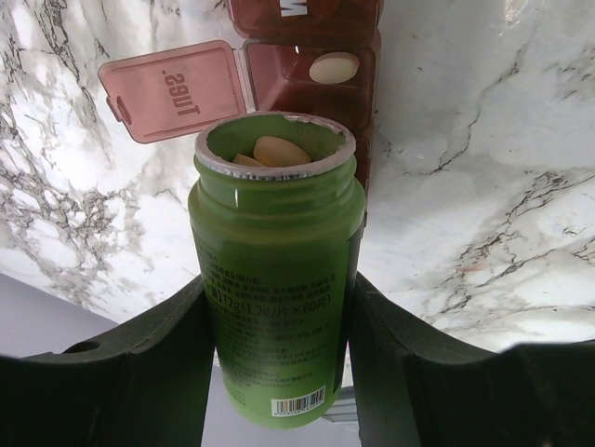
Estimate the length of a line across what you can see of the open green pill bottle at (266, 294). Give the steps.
Actual size: about 10.6 cm
Endpoints: (253, 421), (286, 113)
Size in the image = sqrt((286 - 253)^2 + (421 - 113)^2) = 310 px
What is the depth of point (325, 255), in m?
0.092
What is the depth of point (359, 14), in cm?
8.6
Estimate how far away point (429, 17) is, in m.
0.102
